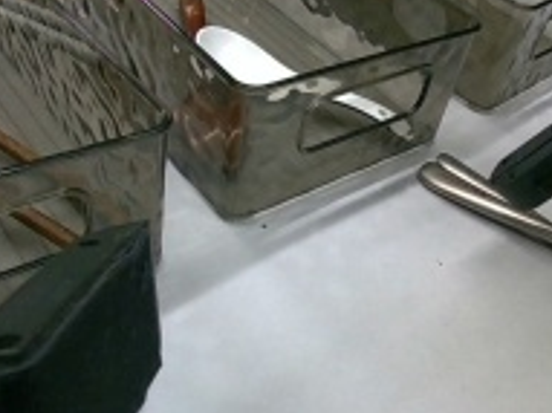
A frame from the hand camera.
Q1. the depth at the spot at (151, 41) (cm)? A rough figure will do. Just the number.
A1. 30

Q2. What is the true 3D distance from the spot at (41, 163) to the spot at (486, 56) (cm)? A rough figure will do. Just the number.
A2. 28

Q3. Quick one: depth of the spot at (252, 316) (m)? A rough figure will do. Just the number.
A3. 0.26

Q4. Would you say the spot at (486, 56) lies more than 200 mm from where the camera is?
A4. yes

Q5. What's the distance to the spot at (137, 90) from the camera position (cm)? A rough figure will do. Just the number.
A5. 24

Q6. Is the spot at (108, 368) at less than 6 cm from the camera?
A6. no

